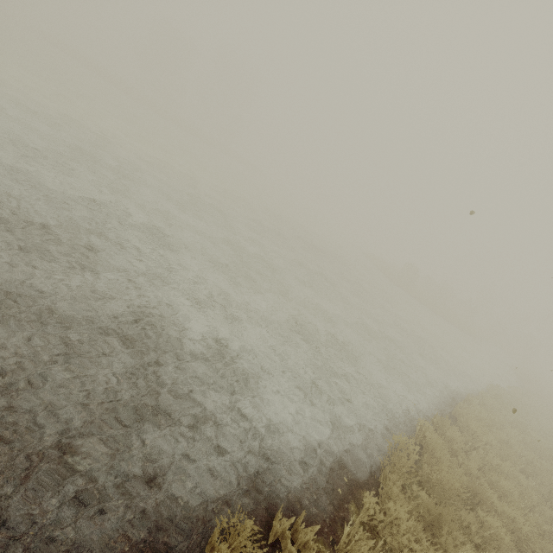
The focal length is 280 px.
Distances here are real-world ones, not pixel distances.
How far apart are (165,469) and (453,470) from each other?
6.31 metres

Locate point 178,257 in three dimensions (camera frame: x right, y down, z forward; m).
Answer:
(-3.02, -0.60, 8.52)

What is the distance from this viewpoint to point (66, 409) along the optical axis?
349cm

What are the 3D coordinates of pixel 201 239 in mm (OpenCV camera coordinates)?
(-2904, -1427, 10742)

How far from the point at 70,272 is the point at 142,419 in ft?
11.2

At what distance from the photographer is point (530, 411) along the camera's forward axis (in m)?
14.4

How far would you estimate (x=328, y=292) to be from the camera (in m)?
14.4

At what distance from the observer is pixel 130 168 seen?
13023 mm

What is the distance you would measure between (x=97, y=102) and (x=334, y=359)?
2842cm

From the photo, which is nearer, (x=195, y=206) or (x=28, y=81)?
(x=195, y=206)

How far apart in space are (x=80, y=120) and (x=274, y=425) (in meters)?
18.9

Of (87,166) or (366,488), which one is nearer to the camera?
(366,488)

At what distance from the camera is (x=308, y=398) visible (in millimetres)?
6406

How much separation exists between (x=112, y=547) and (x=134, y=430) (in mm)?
1212

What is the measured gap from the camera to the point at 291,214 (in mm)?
32531

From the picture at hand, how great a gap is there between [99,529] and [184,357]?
2718 millimetres

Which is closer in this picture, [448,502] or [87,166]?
[448,502]

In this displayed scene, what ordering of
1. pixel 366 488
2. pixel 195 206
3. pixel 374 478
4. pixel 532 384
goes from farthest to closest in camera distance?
pixel 532 384
pixel 195 206
pixel 374 478
pixel 366 488

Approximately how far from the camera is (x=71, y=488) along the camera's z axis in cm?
294

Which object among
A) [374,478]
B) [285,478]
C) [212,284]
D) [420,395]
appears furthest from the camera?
[420,395]

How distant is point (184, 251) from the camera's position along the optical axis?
911 cm

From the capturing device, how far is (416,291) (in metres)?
33.6

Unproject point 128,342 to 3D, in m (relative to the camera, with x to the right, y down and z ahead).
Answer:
(-2.61, 1.16, 4.87)
